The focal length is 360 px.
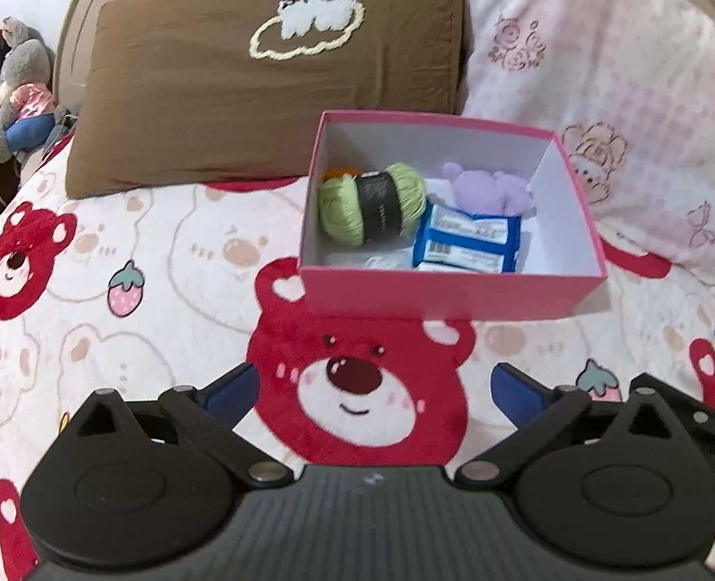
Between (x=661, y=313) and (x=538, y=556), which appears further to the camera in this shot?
(x=661, y=313)

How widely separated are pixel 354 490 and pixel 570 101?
470mm

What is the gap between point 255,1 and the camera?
0.32 meters

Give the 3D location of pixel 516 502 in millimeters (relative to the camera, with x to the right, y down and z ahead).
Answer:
(27, 37, 50)

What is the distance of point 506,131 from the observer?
0.36m

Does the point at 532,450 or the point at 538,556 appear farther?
the point at 532,450

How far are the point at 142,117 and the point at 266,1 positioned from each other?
0.22 m

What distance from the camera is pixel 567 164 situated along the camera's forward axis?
0.35 metres

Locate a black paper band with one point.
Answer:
[372, 204]

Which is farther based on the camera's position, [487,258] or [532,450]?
[487,258]

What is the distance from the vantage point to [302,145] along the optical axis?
41.2 cm

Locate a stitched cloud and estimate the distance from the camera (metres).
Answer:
[317,17], 0.327 metres

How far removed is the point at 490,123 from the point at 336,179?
186 millimetres

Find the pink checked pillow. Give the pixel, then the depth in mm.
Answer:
(634, 104), 307 mm

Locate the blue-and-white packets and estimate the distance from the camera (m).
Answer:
(467, 237), 0.370 m

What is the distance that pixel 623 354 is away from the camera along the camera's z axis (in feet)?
1.13

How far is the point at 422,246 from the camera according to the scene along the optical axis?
14.53 inches

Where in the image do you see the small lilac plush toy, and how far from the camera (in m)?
(489,189), 0.401 m

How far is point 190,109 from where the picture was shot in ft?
1.25

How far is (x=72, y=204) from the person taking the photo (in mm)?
442

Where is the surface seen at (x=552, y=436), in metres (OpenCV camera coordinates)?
(0.042, 0.032, 0.067)

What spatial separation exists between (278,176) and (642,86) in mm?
492
